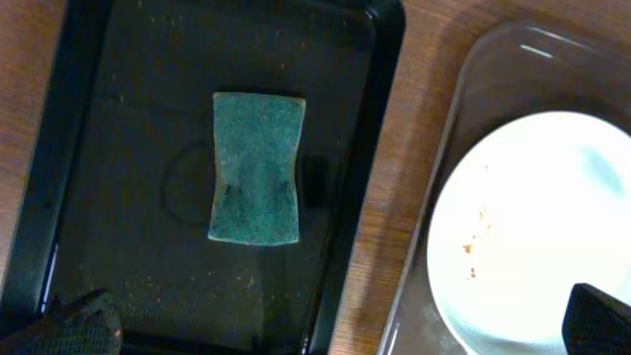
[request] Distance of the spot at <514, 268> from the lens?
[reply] 329 millimeters
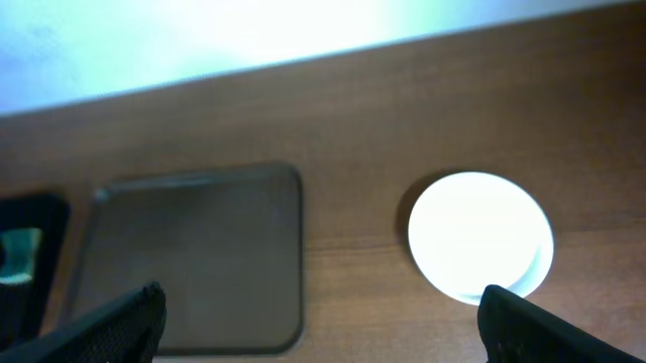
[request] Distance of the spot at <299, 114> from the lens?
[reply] 634 millimeters
